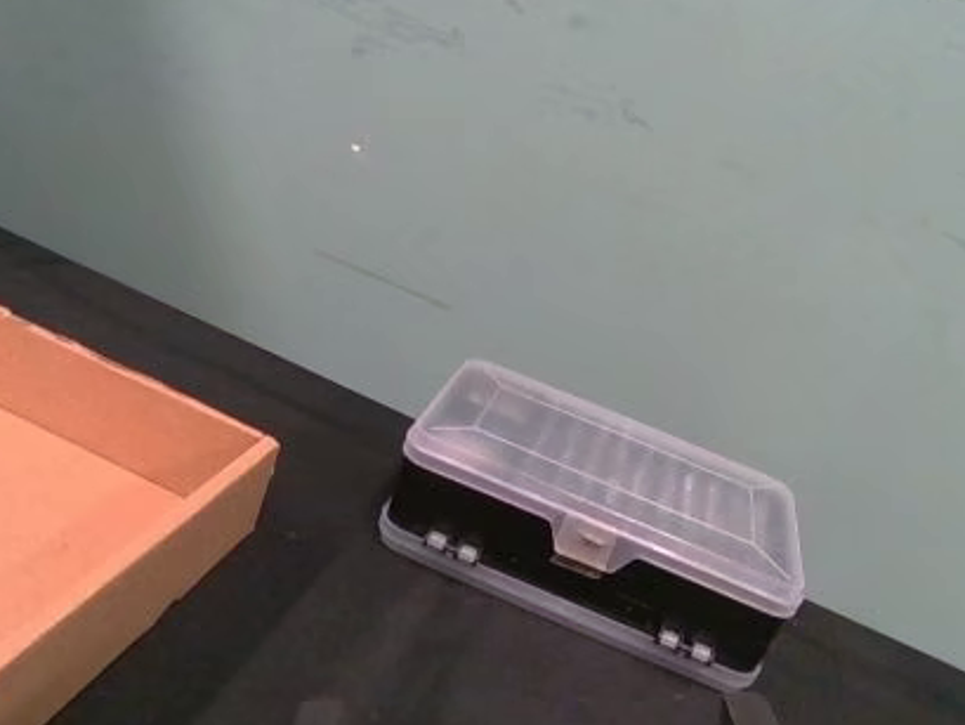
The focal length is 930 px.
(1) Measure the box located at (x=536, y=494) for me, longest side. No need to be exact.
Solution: About 6 inches.
